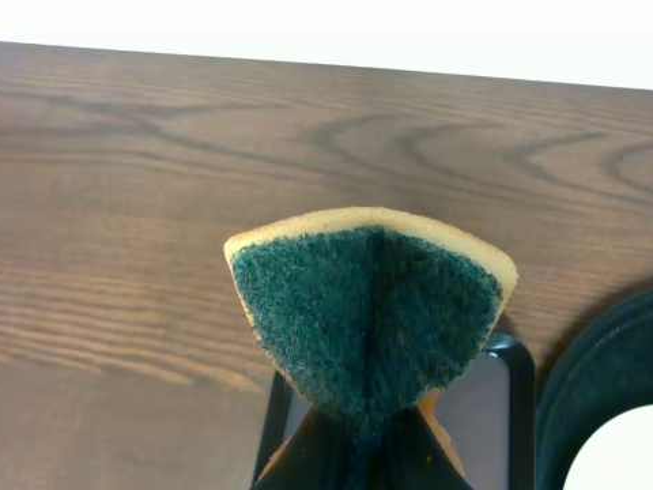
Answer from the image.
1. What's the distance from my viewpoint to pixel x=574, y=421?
322mm
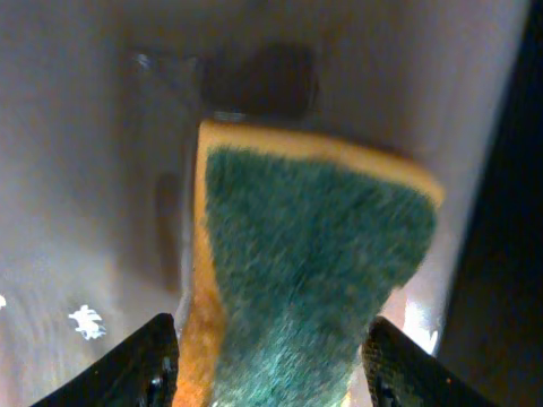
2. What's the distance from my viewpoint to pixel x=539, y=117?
88mm
